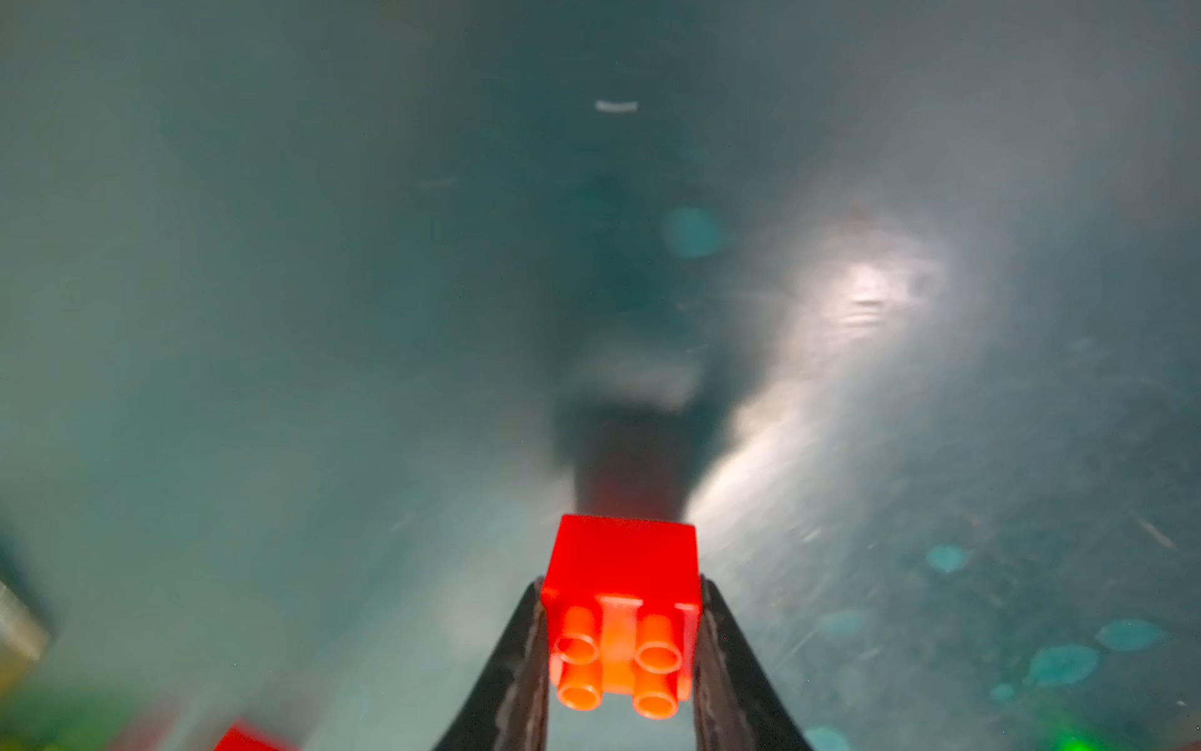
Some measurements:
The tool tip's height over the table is 2 centimeters.
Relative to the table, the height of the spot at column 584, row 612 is 3 centimeters.
